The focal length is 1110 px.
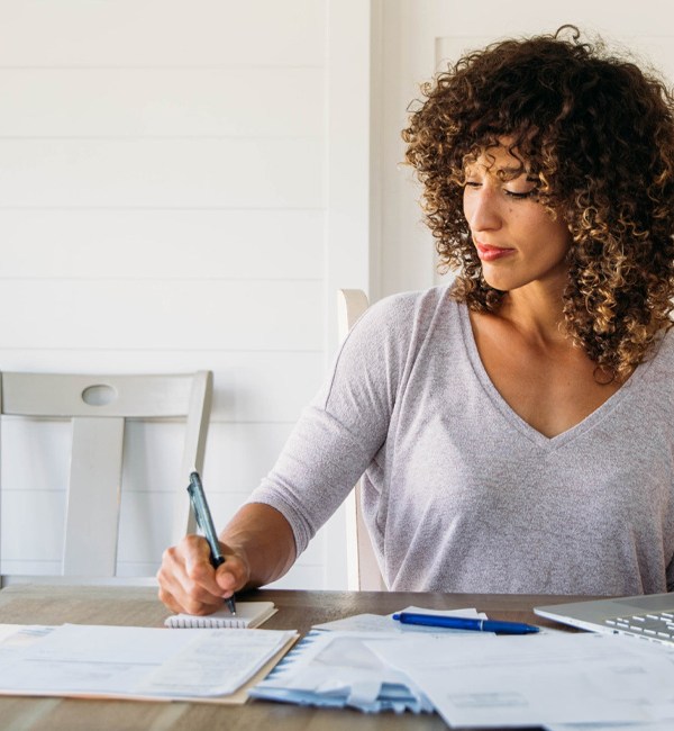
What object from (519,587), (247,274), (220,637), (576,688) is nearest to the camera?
(576,688)

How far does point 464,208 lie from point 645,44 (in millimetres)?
1153

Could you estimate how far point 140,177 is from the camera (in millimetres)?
2381

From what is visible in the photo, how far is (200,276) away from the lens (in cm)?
238

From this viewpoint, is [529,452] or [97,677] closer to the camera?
[97,677]

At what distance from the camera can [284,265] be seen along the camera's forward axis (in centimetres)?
237

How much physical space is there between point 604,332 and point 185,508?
114cm

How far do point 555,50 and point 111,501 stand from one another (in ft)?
4.43

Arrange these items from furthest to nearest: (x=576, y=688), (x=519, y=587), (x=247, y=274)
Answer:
1. (x=247, y=274)
2. (x=519, y=587)
3. (x=576, y=688)

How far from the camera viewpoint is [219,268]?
238 centimetres

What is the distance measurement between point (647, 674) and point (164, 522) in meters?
1.75

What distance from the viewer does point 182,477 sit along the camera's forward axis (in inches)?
90.7

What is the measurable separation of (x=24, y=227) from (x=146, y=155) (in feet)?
1.02

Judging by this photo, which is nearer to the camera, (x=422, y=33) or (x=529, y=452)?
(x=529, y=452)

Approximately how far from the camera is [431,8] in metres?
2.39

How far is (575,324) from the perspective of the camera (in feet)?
4.70

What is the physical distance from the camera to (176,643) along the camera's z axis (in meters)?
0.86

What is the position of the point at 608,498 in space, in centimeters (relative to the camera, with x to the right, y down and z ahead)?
(32, 15, 129)

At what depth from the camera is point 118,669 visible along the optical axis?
0.79m

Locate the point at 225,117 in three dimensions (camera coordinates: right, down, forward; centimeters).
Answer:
(-24, -53, 236)

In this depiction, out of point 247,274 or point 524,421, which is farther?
point 247,274

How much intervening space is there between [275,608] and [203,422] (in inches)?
51.3

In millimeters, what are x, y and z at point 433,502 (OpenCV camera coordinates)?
(114, 162, 1324)
